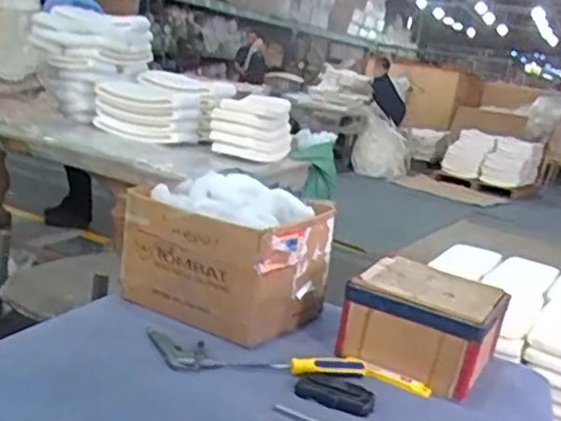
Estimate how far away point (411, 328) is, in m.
1.00
